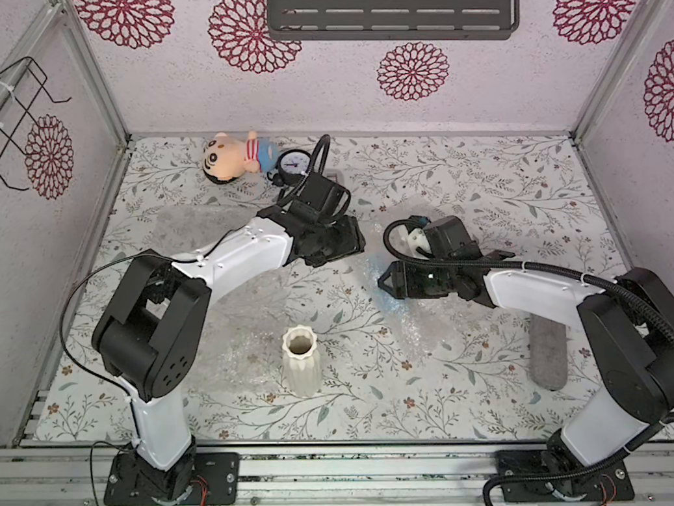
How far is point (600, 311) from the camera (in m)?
0.481
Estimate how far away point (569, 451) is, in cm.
65.4
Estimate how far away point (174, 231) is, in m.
1.058
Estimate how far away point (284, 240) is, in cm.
64.0
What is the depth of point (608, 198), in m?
1.177
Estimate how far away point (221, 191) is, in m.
1.129
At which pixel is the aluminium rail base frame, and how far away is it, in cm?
(3, 479), 76.8 cm
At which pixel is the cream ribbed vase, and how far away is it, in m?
(302, 371), 0.732 m
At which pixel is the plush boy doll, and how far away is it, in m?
(224, 159), 1.089 m
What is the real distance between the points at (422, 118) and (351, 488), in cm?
84.3
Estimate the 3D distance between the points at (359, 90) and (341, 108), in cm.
6.8
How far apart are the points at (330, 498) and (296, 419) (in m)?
0.125
